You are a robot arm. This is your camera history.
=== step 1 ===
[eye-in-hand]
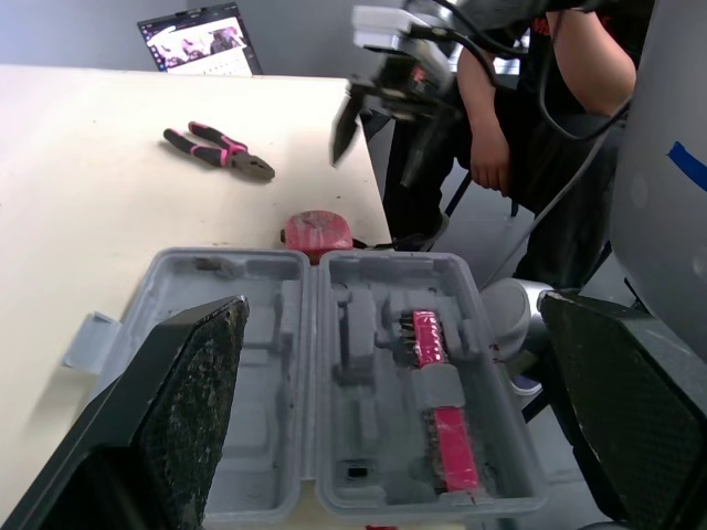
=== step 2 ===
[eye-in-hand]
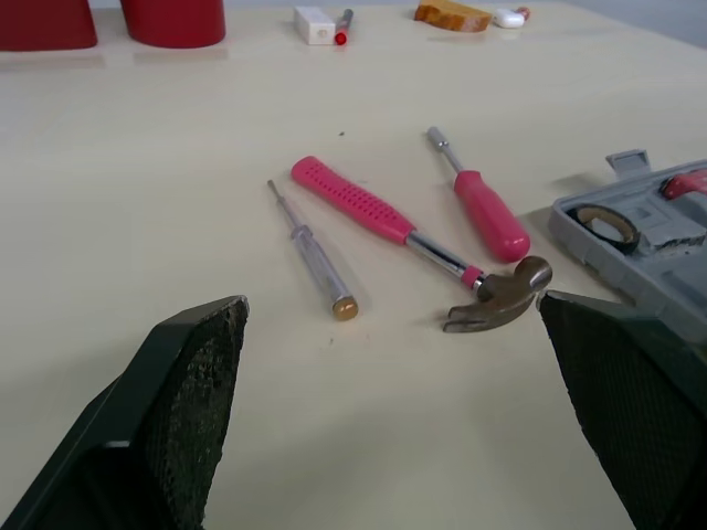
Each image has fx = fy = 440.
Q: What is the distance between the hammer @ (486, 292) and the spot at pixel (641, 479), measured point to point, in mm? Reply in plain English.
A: 156 mm
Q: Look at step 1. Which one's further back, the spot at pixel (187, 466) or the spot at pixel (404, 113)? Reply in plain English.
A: The farther one is the spot at pixel (404, 113).
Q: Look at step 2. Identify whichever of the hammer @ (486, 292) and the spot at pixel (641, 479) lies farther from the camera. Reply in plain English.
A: The hammer @ (486, 292) is further away.
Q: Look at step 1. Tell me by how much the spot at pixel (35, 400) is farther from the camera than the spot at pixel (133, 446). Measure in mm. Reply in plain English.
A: Just about 202 mm.
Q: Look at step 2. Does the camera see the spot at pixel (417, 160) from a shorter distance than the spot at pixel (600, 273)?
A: No
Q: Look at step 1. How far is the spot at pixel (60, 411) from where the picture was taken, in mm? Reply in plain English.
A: Close to 252 mm.
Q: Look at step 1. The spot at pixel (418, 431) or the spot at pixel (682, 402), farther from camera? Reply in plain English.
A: The more distant is the spot at pixel (418, 431).
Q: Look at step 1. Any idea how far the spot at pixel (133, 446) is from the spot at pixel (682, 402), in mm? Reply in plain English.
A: About 74 mm, straight-line.
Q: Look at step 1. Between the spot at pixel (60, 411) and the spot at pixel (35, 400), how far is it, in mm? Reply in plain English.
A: Roughly 19 mm in a straight line.
